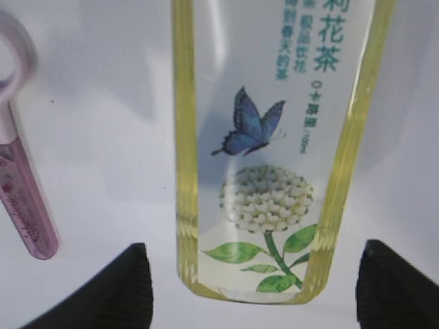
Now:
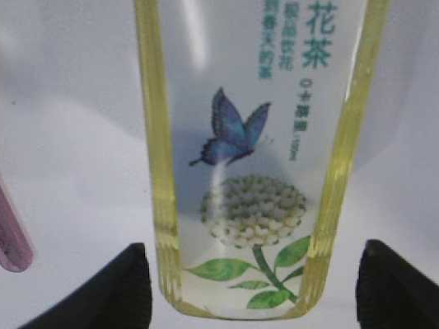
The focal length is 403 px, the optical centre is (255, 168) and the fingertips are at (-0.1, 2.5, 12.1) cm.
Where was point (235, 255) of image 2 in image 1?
[248, 239]
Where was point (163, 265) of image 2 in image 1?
[182, 252]
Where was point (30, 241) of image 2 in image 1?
[57, 230]
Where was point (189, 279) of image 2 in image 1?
[206, 261]
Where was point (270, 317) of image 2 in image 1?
[277, 301]
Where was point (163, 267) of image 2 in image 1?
[182, 254]
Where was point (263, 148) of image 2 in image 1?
[277, 141]
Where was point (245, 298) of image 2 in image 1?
[255, 281]
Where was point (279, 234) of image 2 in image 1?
[288, 221]
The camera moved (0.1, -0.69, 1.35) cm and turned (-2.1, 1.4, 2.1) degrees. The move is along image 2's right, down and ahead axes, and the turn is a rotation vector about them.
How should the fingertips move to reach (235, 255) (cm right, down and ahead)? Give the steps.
Same point in image 1: (248, 239)
Lens distortion: small
Without the rotation = (248, 239) rotated by (2.1, -1.4, -2.1) degrees = (241, 224)
Shift in y = 224 - 255 = -31 px
Pixels from centre = 224 - 168 = 56 px
Depth = (focal length × move down - pixels from centre × move ahead) / shift = (403 × (-0.69) - 56 × 1.35) / (-31) = (-278.07 - 75.6) / (-31) = -353.67 / (-31) = 11.4 cm
Right of the camera = (x - centre x) × depth / focal length = (235 - 255) × 11.4 / 403 = -0.6 cm
Down from the camera = (y - centre y) × depth / focal length = (255 - 168) × 11.4 / 403 = 2.5 cm
From the fingertips = (right, down, depth) - fingertips = (-0.6, 2.5, 11.4) - (-0.1, 2.5, 12.1) = (-0.5, 0.0, -0.7) cm
Is that point where the fingertips would close? yes
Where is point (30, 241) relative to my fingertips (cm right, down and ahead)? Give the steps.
Same point in image 1: (57, 230)
Lens distortion: small, but there's too little parallax to triangulate reliably
Estimated depth ≈ 19.4 cm
Right of the camera ≈ -10.7 cm
Down from the camera ≈ 3.4 cm
From the fingertips = (right, down, depth) - fingertips = (-10.7, 3.4, 19.4) - (-0.1, 2.5, 12.1) = (-10.6, 0.9, 7.3) cm
Is that point where the fingertips would close? no
